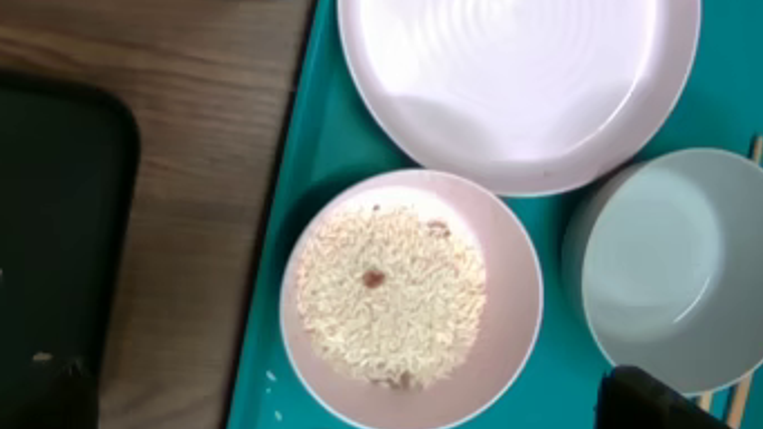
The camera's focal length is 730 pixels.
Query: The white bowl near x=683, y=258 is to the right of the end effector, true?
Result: yes
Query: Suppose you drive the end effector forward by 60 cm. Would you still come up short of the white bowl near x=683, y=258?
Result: no
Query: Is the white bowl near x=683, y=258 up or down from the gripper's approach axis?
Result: down
